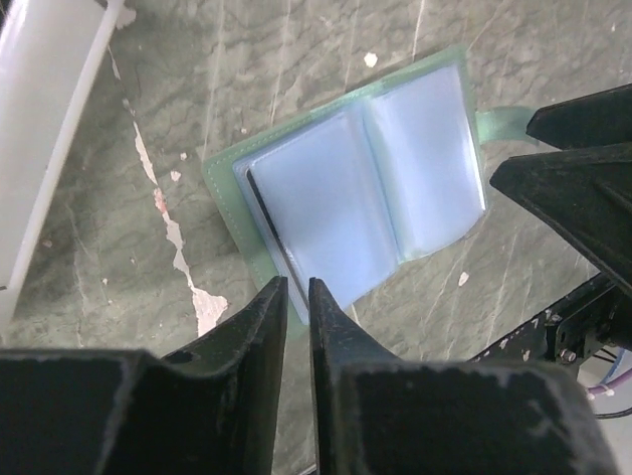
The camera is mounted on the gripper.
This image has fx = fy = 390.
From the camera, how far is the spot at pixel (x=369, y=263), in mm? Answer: 213 millimetres.
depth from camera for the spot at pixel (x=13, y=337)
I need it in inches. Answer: 5.9 inches.
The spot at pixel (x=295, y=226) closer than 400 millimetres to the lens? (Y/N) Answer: Y.
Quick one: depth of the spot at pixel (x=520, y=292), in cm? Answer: 31.4 centimetres.
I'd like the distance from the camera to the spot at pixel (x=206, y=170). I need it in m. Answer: 0.169 metres.
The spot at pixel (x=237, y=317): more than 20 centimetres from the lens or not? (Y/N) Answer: N.
